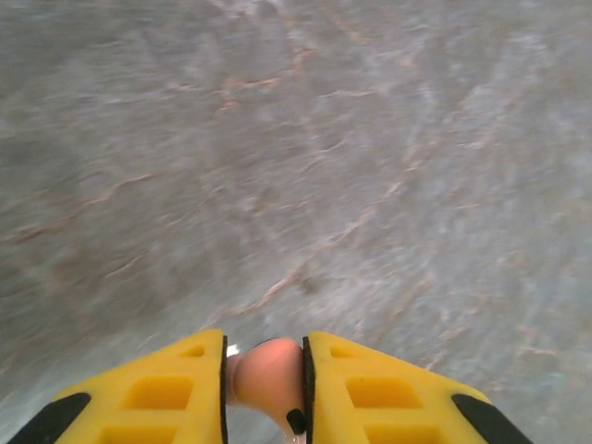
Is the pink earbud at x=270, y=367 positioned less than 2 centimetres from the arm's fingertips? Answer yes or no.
yes
